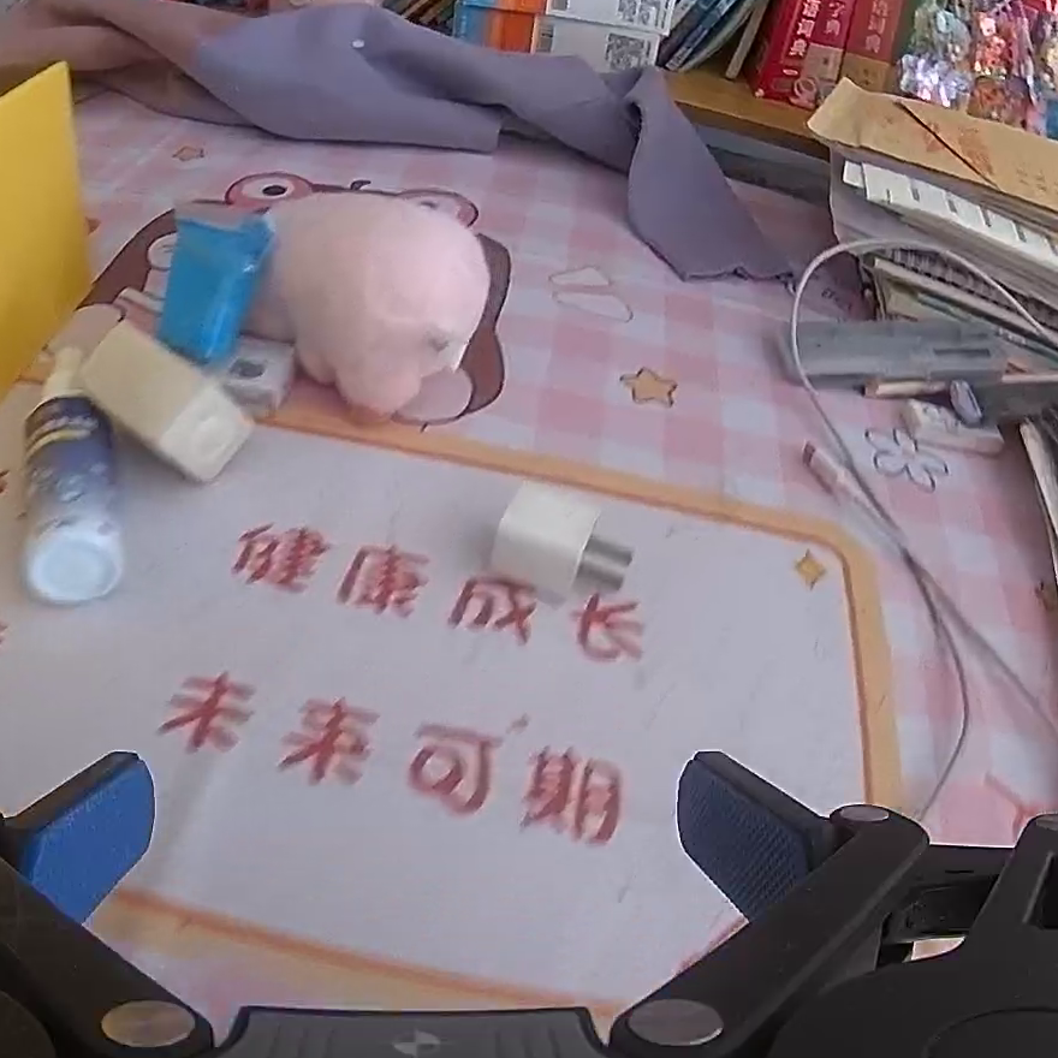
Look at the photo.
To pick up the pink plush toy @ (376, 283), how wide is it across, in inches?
3.2 inches
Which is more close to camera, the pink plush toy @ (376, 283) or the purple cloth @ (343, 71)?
The pink plush toy
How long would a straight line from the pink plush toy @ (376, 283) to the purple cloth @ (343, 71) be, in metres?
0.278 metres
